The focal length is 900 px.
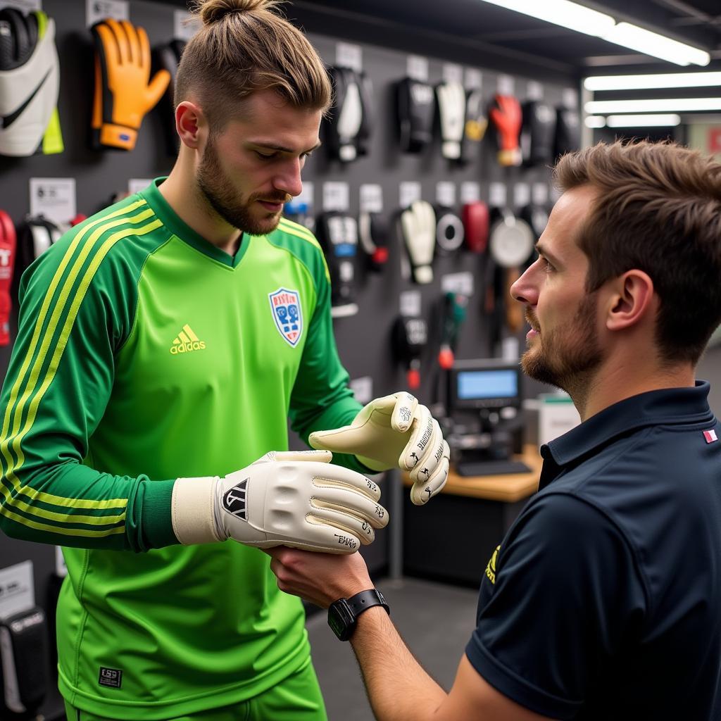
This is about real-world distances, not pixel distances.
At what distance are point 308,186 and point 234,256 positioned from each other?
2171mm

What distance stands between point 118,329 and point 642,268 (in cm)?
85

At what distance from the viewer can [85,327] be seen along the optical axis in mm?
1470

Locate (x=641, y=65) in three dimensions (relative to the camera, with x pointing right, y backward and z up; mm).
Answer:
(1930, -6172, 2031)

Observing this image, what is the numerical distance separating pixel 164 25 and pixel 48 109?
67 cm

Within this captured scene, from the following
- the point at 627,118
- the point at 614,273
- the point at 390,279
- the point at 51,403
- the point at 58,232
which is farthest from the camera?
the point at 627,118

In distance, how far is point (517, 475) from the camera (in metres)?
4.29

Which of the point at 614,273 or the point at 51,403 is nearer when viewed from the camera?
the point at 614,273

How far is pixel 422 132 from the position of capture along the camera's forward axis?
4.32 metres

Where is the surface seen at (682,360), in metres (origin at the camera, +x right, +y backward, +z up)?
(0.42, -1.18, 0.00)

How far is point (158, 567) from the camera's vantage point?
1611mm

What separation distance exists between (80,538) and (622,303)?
902mm

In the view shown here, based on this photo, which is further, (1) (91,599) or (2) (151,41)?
(2) (151,41)

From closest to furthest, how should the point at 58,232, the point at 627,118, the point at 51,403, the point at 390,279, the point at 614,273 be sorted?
the point at 614,273
the point at 51,403
the point at 58,232
the point at 390,279
the point at 627,118

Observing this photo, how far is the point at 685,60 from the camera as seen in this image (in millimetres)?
5137

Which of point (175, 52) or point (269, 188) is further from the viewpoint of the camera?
point (175, 52)

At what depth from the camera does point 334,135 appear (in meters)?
3.84

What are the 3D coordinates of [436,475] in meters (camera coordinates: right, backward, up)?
(0.13, -1.57, -0.20)

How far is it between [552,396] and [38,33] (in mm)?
2955

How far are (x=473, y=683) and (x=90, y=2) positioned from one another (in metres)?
2.56

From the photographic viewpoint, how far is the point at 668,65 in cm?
624

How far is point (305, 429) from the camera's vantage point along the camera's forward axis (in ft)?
6.60

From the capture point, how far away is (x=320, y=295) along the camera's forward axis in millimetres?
1987
